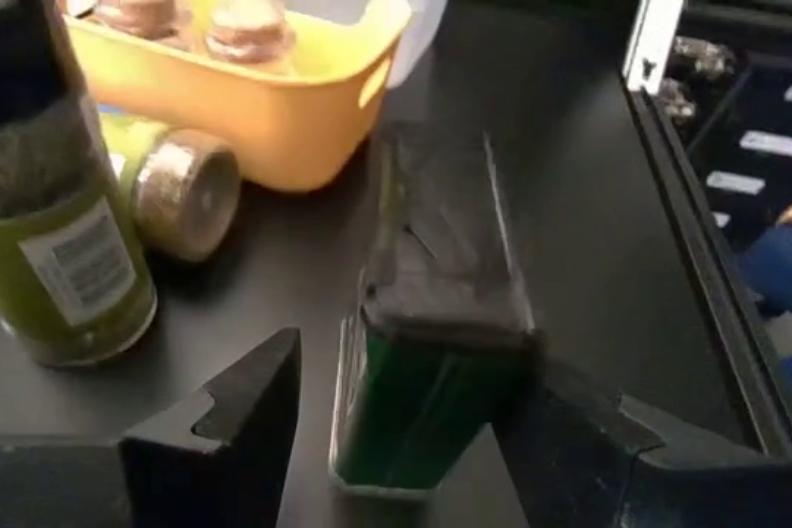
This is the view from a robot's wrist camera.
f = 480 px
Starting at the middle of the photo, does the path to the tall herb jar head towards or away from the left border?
towards
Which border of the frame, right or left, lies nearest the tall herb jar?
left
